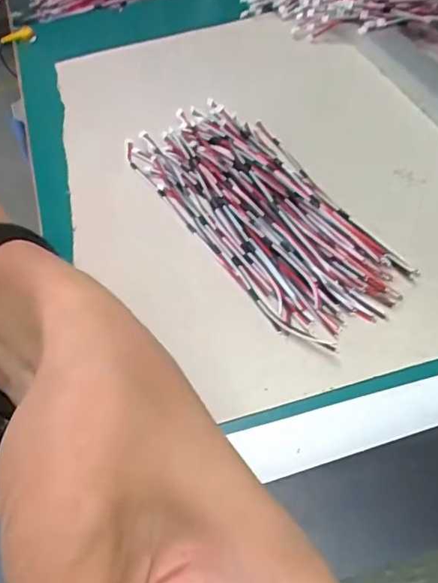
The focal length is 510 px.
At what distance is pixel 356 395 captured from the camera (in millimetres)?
256

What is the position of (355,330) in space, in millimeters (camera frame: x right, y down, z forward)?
(76, 22, 283)

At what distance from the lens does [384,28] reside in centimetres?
49.9

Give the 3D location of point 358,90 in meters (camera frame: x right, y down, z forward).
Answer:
(0.157, -0.225, 0.570)

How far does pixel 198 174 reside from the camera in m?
0.383

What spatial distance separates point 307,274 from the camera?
12.20 inches

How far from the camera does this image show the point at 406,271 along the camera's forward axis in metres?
0.304

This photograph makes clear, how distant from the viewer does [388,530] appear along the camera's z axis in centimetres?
18.5

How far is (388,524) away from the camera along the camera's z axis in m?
0.187

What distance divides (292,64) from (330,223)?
0.297 m

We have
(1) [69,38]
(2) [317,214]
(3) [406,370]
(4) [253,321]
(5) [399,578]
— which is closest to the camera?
(5) [399,578]

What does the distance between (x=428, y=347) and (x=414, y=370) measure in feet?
0.053

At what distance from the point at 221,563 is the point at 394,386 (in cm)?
17.2

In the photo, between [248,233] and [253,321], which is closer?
[253,321]

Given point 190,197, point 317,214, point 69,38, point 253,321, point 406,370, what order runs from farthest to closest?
point 69,38 > point 190,197 > point 317,214 > point 253,321 > point 406,370

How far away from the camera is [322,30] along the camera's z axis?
1.786 feet

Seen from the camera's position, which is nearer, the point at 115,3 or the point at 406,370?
the point at 406,370

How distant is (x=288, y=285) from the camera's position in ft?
1.008

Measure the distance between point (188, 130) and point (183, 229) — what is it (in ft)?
0.360

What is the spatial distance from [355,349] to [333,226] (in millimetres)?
92

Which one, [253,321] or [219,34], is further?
[219,34]

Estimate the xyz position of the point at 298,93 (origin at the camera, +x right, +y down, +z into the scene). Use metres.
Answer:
(0.096, -0.238, 0.612)
